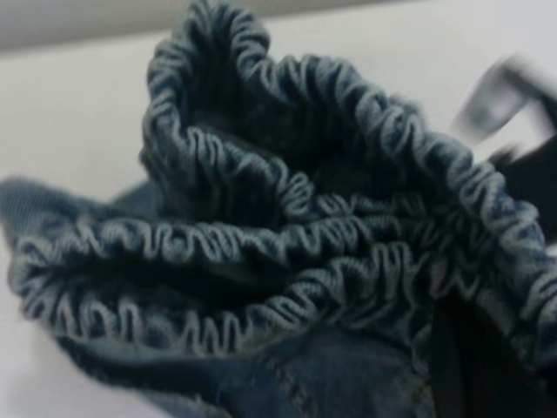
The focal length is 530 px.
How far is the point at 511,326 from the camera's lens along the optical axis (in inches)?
4.33

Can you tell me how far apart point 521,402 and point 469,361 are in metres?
0.013

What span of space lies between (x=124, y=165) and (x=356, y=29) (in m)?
0.244

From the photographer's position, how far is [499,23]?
1.741 feet

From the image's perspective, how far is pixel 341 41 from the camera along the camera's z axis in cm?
48.6

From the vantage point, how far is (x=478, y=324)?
0.366 ft

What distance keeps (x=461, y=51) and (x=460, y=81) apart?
0.035 metres

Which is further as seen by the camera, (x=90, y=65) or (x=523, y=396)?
(x=90, y=65)

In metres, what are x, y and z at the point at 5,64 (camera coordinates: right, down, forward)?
(-0.239, -0.129, 0.461)

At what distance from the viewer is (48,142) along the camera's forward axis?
0.440 metres

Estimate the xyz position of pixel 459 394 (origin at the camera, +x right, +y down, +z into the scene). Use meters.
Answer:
(0.029, 0.030, 0.089)

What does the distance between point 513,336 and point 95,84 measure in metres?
0.431

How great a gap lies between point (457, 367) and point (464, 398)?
11 millimetres

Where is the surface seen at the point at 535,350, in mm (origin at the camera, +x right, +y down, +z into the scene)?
(47, 25, 101)

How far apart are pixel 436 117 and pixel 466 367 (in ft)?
1.333

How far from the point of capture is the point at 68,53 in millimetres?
473

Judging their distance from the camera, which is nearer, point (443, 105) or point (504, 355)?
point (504, 355)

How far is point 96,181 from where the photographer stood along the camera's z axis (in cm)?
43.2

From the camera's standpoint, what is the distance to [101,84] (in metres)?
0.459

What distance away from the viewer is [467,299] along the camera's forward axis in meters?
0.120
